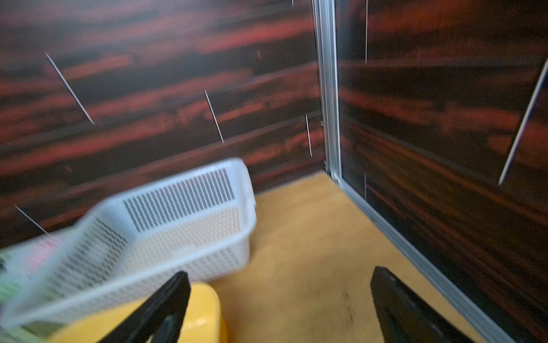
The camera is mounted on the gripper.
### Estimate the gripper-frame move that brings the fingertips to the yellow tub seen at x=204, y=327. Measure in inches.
4.2 to the left, 8.9 down, 3.5 forward

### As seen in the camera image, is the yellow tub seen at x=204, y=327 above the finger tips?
no

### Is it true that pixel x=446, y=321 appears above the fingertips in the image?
no

